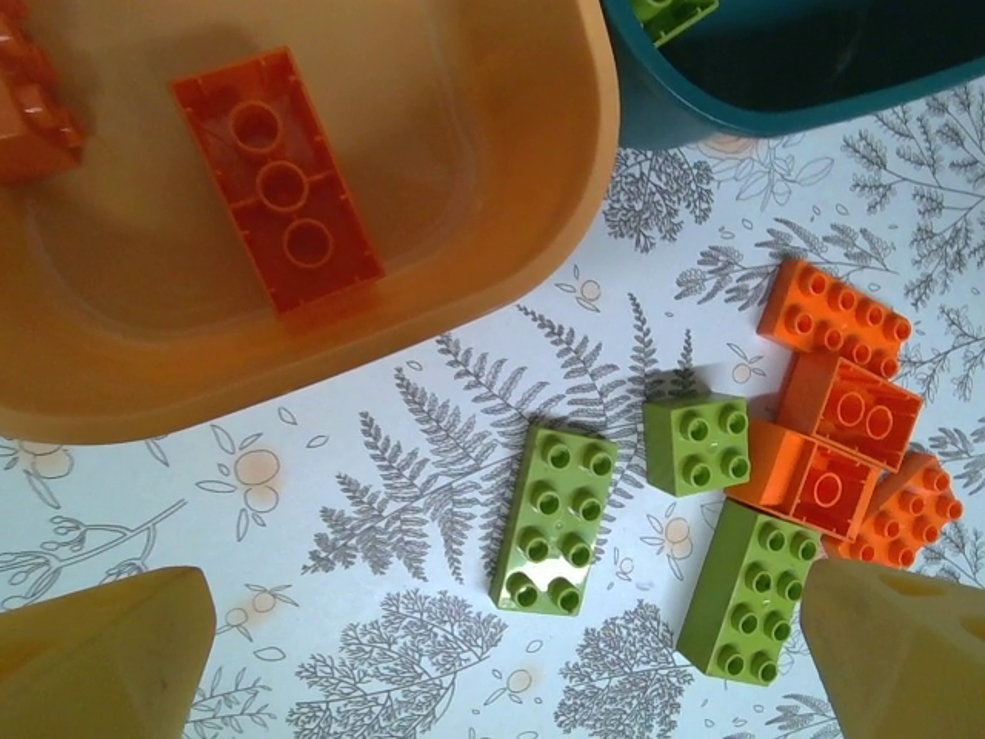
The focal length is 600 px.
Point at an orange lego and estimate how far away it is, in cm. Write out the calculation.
Pixel: (277, 177)
Edge pixels: (229, 66), (326, 294)
Size in the image = sqrt((326 - 229)^2 + (294 - 66)^2) = 248 px
True size ≈ 6.2 cm
Distance = focal length * true size / size in the image = 600 * 6.2 / 248 = 15.0 cm
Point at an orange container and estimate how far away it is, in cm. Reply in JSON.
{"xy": [508, 231], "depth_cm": 16.7}
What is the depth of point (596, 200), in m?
0.140
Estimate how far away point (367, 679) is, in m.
0.201
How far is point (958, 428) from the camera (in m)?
0.276
